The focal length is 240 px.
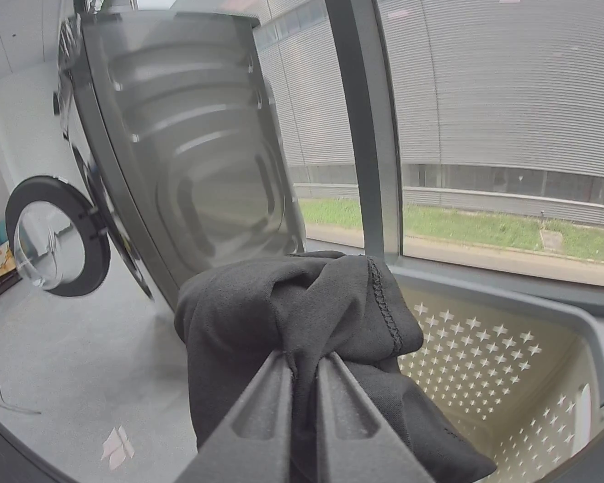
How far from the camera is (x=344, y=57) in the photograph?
450 millimetres

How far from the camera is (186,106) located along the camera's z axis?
34.1 cm

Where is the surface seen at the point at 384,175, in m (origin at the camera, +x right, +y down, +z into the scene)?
(0.219, -0.173, 0.597)

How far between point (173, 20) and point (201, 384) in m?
0.507

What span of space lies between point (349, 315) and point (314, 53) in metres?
0.780

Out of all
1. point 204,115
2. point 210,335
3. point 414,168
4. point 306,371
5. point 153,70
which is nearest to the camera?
point 306,371

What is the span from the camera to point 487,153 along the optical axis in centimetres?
49.2

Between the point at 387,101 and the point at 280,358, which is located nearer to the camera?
the point at 280,358

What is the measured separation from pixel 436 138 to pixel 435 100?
102mm

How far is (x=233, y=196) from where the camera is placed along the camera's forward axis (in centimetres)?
45.8

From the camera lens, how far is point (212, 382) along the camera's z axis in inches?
3.68

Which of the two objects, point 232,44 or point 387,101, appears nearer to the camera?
point 232,44

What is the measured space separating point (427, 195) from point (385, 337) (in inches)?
26.92

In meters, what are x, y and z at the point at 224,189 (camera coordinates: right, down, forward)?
(-0.149, -0.099, 0.437)

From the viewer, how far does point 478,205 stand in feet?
1.890

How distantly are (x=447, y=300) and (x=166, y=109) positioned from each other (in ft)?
1.686

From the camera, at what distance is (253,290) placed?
8.7cm

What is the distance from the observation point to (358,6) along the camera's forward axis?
0.381 meters

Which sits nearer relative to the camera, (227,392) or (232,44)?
(227,392)

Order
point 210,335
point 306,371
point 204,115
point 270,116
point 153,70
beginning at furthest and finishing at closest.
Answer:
1. point 270,116
2. point 204,115
3. point 153,70
4. point 210,335
5. point 306,371

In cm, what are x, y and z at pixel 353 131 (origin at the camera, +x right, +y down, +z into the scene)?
(12.9, -27.1, 54.3)

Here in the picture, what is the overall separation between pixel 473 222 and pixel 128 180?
2.707 feet

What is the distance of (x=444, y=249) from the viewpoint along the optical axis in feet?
2.328
